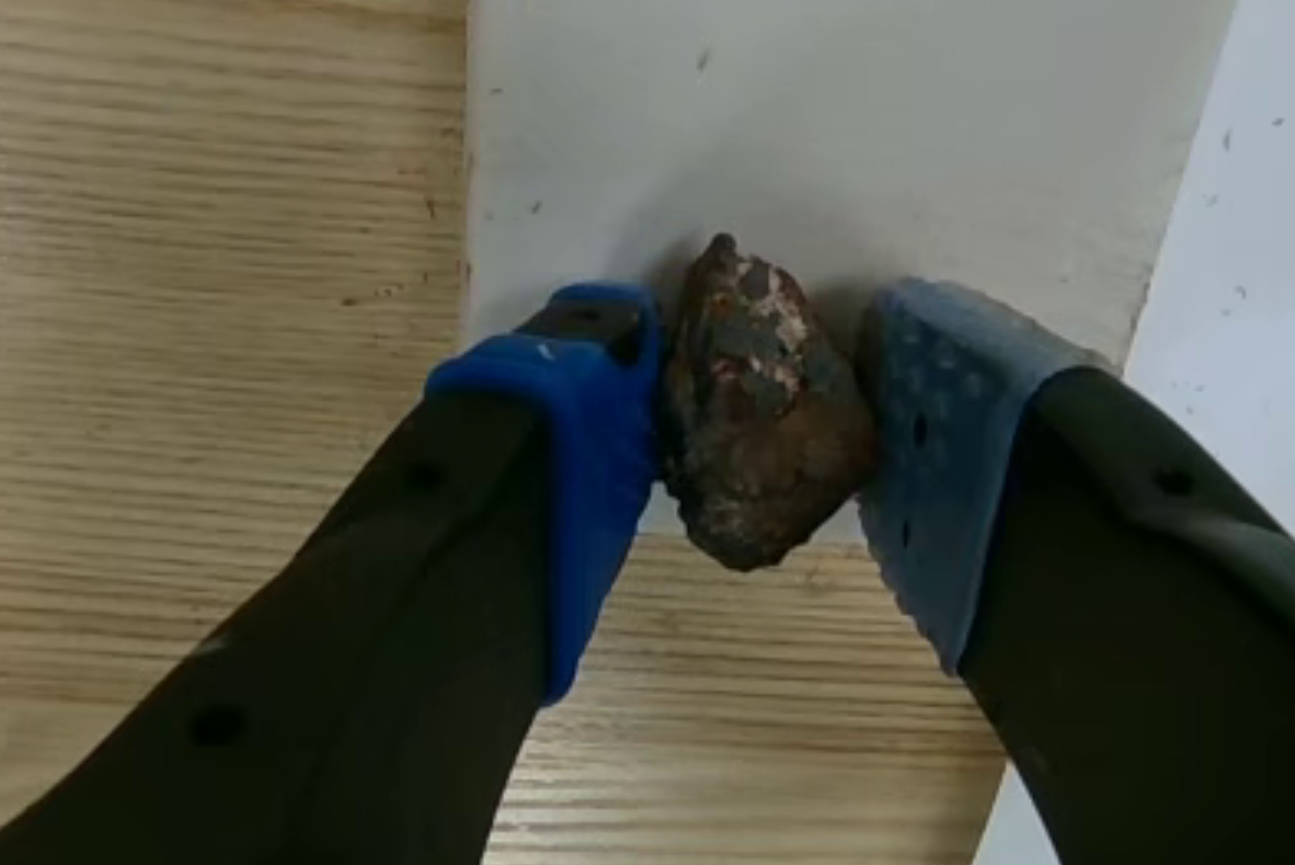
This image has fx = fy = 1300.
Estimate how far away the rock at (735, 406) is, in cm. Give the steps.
Actual span: about 2.1 cm
Edge pixels: (661, 456), (833, 341)
Span in pixels = sqrt((833 - 661)^2 + (456 - 341)^2) = 207 px
Depth = focal length * actual span / span in pixels = 1300 * 2.1 / 207 = 13.2 cm
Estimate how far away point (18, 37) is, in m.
0.113
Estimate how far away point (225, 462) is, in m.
0.135
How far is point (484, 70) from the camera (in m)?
0.105
